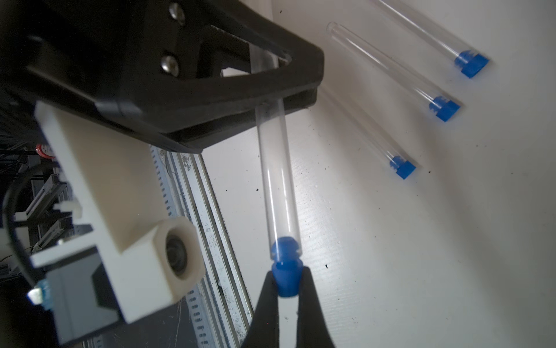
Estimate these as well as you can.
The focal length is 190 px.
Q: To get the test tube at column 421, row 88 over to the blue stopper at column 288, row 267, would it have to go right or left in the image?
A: Left.
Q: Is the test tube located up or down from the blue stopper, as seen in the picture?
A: Up.
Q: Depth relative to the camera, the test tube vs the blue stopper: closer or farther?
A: Farther.
